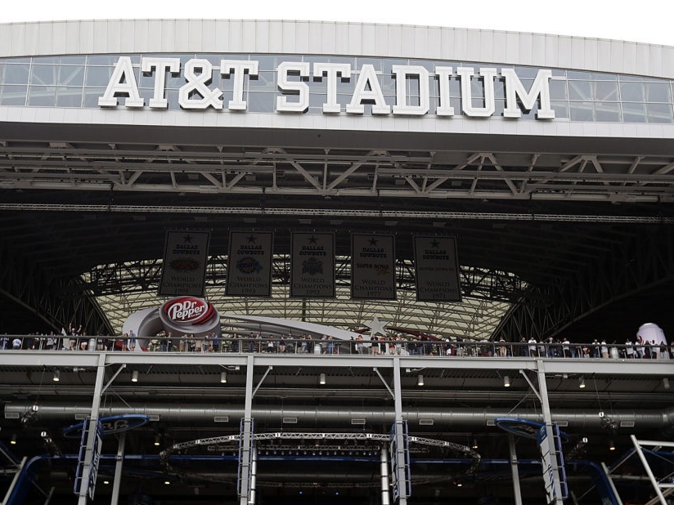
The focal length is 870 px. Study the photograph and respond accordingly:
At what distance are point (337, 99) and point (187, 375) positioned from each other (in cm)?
1460

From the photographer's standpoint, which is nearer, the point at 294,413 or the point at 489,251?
the point at 294,413

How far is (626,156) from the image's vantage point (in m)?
39.9

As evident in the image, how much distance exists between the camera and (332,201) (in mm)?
48901

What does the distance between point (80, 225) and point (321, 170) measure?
57.2 ft

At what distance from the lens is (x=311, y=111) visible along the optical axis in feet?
123

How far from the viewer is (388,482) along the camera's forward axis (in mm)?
39859

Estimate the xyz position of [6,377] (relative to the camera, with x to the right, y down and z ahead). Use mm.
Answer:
(-15266, 5767, 40190)

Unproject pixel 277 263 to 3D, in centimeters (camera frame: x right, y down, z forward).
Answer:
(-389, 72, 5699)

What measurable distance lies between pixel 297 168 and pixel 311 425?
39.9 feet

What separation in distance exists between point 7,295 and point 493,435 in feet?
97.1

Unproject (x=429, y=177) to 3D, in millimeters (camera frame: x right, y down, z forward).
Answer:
(4479, -3615, 41957)

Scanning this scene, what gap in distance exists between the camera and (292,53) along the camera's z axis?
38.4 metres

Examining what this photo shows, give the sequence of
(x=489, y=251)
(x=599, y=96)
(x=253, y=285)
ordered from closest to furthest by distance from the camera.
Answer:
1. (x=599, y=96)
2. (x=253, y=285)
3. (x=489, y=251)

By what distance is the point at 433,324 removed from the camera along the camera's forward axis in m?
74.7

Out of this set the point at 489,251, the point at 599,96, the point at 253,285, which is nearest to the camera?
the point at 599,96

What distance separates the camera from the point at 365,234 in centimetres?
4660

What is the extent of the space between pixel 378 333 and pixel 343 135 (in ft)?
39.1

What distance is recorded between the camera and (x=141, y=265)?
59.0 metres

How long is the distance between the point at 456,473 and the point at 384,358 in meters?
9.34

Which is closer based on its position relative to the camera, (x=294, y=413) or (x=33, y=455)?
(x=294, y=413)

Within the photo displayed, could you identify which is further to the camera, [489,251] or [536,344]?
[489,251]

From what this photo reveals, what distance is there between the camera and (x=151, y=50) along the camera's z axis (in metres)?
37.9
